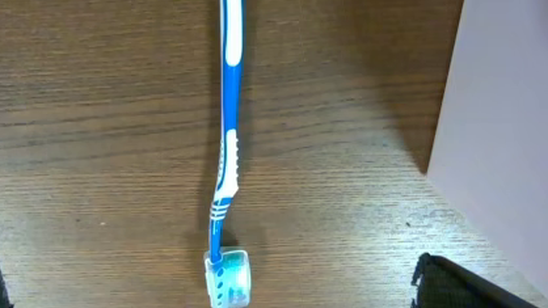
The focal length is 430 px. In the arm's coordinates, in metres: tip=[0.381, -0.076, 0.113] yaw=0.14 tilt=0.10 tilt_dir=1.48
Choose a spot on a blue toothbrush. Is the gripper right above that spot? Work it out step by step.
Blue toothbrush: at (224, 260)
Spot straight below the gripper: (209, 111)
Offset right in the image ≈ 0.009 m
Offset up in the image ≈ -0.083 m
Image right, in the arm's axes = (cos(yaw), sin(yaw)) = (cos(0.14), sin(0.14)) = (0.990, 0.140)
Image up, in the arm's axes = (-sin(yaw), cos(yaw)) = (-0.140, 0.990)
Move = offset right × image right + offset up × image up = 0.009 × (0.990, 0.140) + (-0.083) × (-0.140, 0.990) = (0.021, -0.081) m
Target = tip + move = (0.381, -0.076) + (0.021, -0.081) = (0.402, -0.157) m
Length of the move = √(0.021² + (-0.081)²) = 0.084 m
Lined up (within 0.02 m)? 0.084 ≥ 0.02, so no
